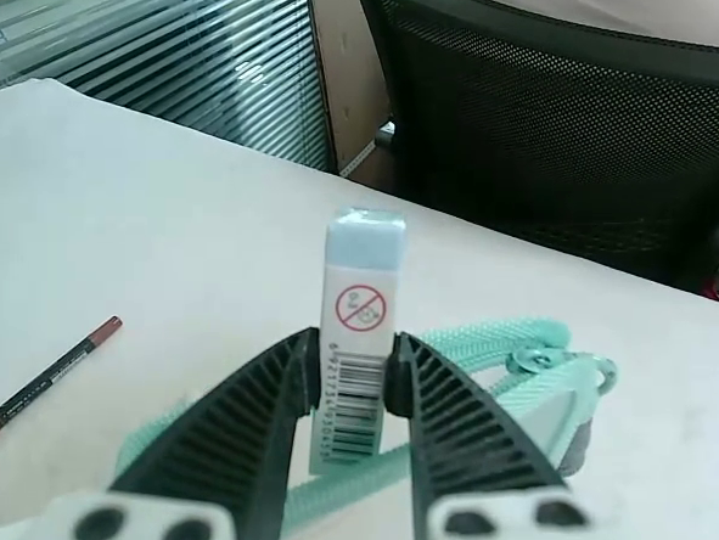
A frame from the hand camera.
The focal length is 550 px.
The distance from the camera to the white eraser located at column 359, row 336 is 13.2 cm.
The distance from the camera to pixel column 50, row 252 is 44.5 cm.
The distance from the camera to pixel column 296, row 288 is 42.6 cm.
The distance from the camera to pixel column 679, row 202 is 49.1 cm.
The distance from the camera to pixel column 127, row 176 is 51.5 cm.
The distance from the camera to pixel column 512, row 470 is 8.6 cm.
